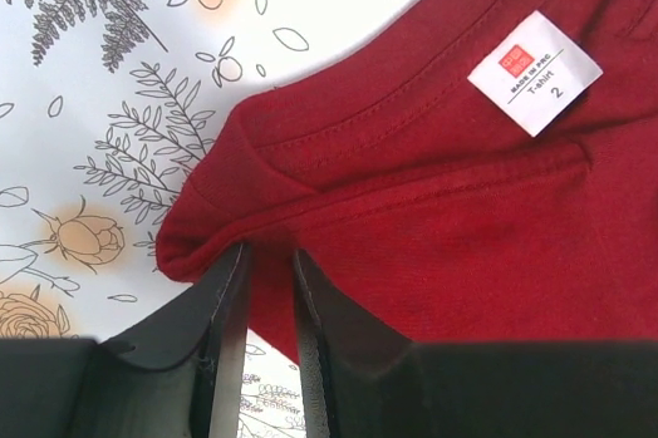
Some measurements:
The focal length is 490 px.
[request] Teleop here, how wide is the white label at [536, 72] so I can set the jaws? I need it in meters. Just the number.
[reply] 0.026
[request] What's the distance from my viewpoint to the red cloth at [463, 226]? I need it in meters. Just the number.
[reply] 0.149
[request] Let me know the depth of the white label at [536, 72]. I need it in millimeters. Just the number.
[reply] 137
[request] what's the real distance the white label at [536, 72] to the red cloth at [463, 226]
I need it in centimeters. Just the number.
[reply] 4.8
